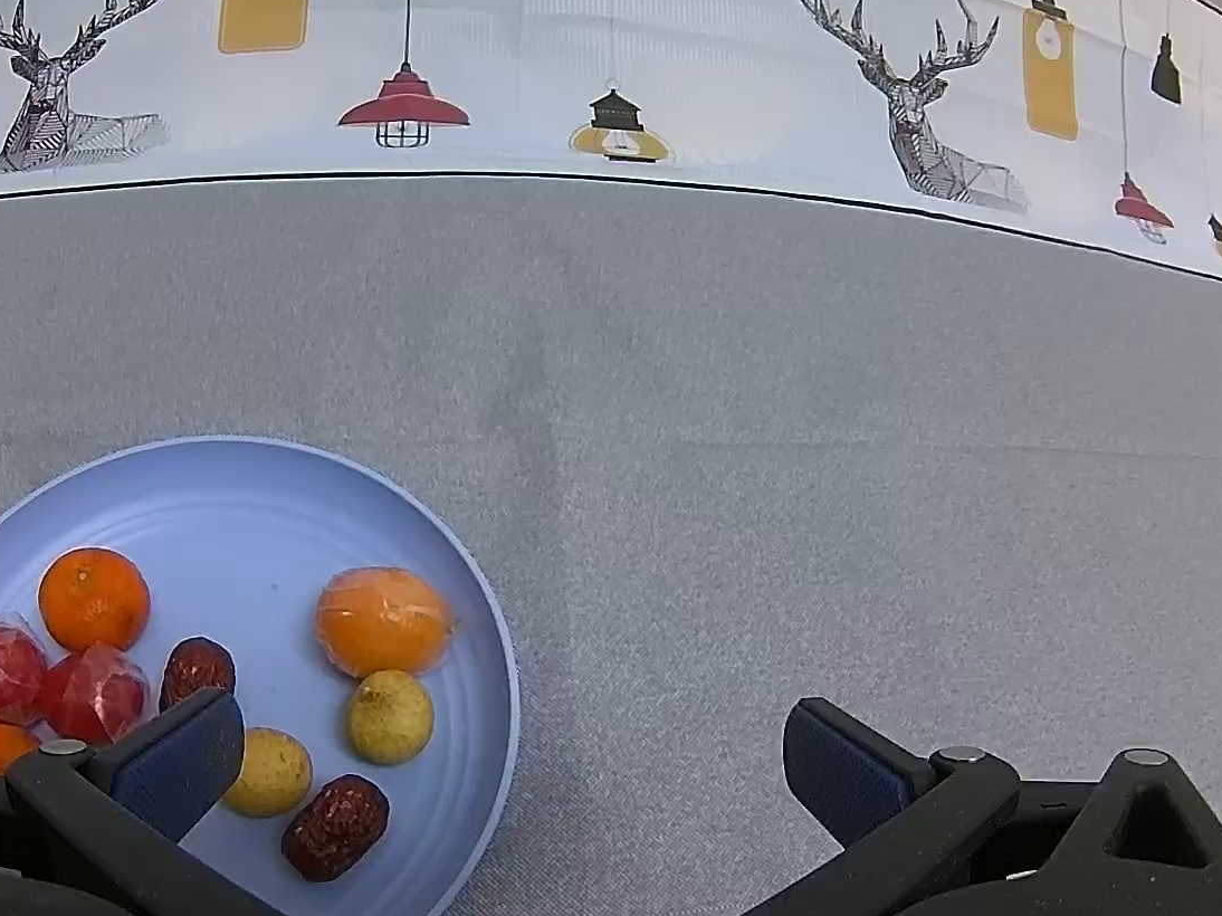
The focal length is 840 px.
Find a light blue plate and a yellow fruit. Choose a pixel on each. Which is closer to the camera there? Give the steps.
Light blue plate: pixel (239, 528), depth ≈ 28.3 cm
Yellow fruit: pixel (388, 711), depth ≈ 22.8 cm
Depths: 22.8 < 28.3
Answer: yellow fruit
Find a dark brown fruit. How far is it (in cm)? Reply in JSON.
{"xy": [339, 827], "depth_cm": 20.9}
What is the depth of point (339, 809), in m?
0.212
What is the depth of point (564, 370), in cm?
35.9
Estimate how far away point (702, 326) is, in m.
0.386
